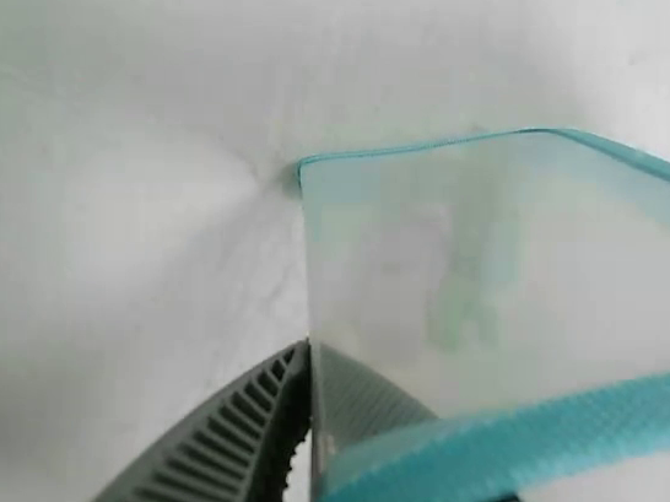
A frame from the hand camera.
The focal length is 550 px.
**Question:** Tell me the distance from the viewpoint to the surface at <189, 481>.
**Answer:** approx. 8.7 cm

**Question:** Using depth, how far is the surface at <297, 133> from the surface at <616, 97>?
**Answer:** approx. 16.5 cm

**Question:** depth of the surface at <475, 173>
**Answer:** approx. 26.1 cm

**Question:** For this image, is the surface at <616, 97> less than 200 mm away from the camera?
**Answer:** no

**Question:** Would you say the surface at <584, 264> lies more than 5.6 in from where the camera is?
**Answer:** yes

